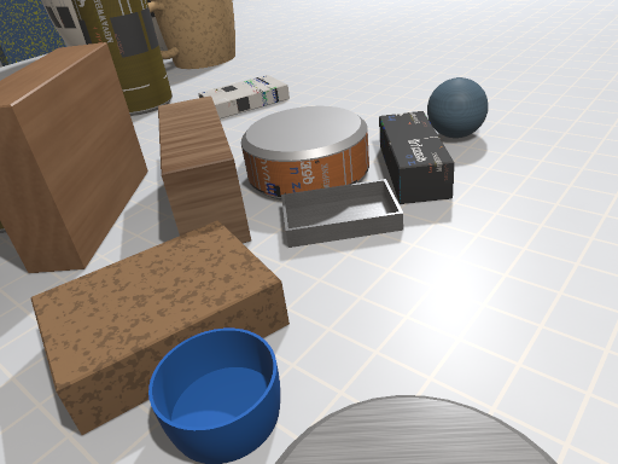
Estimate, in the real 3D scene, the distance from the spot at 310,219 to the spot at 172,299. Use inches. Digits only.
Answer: 4.4
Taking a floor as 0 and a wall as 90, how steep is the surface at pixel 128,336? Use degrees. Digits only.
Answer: 0
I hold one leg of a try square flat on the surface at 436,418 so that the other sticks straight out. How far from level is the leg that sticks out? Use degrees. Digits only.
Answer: 90
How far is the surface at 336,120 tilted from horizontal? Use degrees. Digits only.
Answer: 0
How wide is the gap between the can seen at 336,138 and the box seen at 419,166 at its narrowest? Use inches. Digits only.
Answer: 0.5
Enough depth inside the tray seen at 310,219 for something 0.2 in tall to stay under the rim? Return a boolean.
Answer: True
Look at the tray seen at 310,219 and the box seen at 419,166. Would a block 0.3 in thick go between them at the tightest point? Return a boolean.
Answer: False
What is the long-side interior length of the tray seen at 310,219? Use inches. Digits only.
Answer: 2.4
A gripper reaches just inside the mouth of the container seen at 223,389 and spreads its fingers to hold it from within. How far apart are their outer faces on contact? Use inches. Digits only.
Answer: 1.7
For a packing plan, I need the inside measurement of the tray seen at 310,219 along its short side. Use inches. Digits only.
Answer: 1.5
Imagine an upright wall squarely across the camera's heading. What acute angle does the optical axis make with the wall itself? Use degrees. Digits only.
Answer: 57
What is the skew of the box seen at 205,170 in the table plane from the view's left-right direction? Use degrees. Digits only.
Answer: 75
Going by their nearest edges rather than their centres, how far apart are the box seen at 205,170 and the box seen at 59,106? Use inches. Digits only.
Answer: 1.0
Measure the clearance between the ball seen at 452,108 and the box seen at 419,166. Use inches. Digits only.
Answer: 0.2
